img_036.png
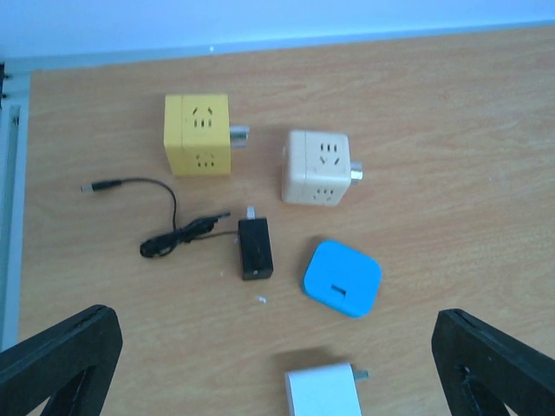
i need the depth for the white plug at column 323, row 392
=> 0.255 m
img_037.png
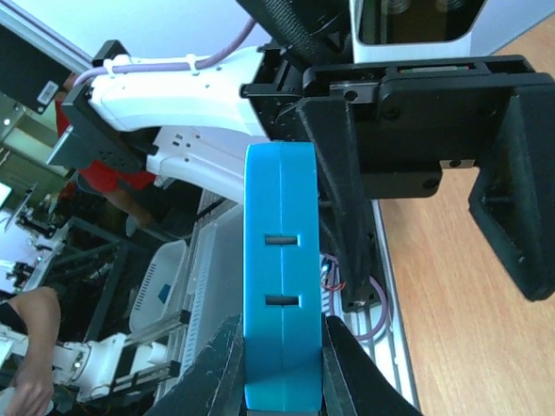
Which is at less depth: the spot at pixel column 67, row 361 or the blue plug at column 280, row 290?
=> the blue plug at column 280, row 290
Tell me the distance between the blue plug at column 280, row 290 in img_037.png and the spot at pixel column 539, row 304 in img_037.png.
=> 0.393 m
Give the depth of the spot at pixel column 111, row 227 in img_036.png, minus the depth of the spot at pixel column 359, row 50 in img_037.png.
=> 0.158 m
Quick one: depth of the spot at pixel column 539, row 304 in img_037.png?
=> 0.363 m
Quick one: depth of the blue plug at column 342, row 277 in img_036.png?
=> 0.306 m
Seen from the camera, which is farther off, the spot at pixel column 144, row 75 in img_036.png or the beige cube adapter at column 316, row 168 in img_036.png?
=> the spot at pixel column 144, row 75 in img_036.png
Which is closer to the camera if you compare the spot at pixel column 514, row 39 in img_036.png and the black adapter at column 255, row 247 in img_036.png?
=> the black adapter at column 255, row 247 in img_036.png
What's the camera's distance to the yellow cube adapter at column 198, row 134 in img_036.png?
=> 0.302 m
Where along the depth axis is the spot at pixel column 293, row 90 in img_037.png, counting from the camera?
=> 0.264 m
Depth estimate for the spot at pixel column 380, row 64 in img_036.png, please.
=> 0.451 m
